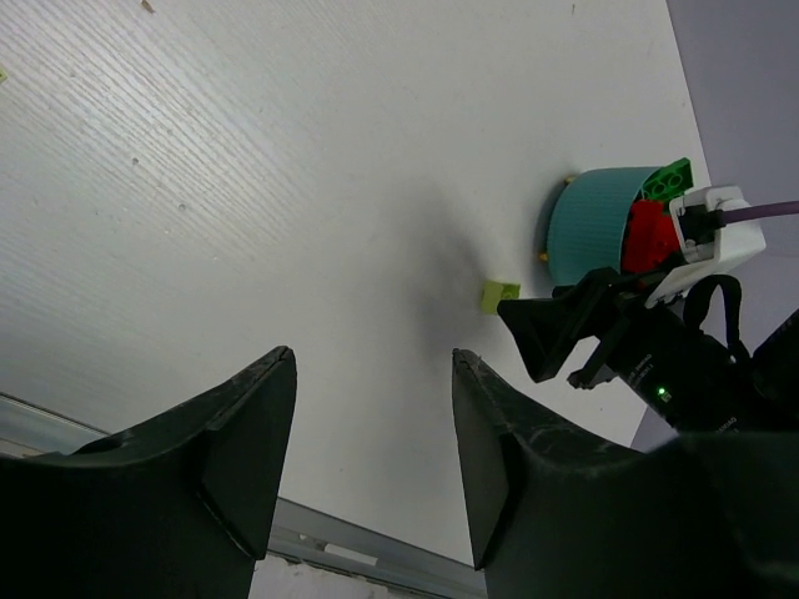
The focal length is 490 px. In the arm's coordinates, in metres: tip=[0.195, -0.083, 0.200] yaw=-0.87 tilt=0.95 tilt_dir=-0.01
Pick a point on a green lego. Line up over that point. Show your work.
Green lego: pixel (672, 180)
Going straight down, the gripper lands at: (165, 279)
Error right in the image ≈ 0.435 m
Error up in the image ≈ 0.062 m
Image right, in the arm's axes = (cos(yaw), sin(yaw)) = (cos(-0.87), sin(-0.87)) = (0.645, -0.764)
Image up, in the arm's axes = (-sin(yaw), cos(yaw)) = (0.764, 0.645)
Move = error right · image right + error up · image up = 0.435 · (0.645, -0.764) + 0.062 · (0.764, 0.645) = (0.328, -0.292) m
New position = tip + move = (0.195, -0.083) + (0.328, -0.292) = (0.523, -0.375) m
Distance to move = √(0.328² + (-0.292)²) = 0.439 m
Already lined up (within 0.02 m)? 0.439 ≥ 0.02, so no
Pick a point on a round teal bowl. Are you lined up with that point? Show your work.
Round teal bowl: pixel (592, 209)
Going straight down, the gripper lands at: (165, 279)
Error right in the image ≈ 0.369 m
Error up in the image ≈ 0.034 m
Image right, in the arm's axes = (cos(yaw), sin(yaw)) = (cos(-0.87), sin(-0.87)) = (0.645, -0.764)
Image up, in the arm's axes = (-sin(yaw), cos(yaw)) = (0.764, 0.645)
Move = error right · image right + error up · image up = 0.369 · (0.645, -0.764) + 0.034 · (0.764, 0.645) = (0.264, -0.260) m
New position = tip + move = (0.195, -0.083) + (0.264, -0.260) = (0.459, -0.343) m
Distance to move = √(0.264² + (-0.260)²) = 0.371 m
Lined up (within 0.02 m)? 0.371 ≥ 0.02, so no
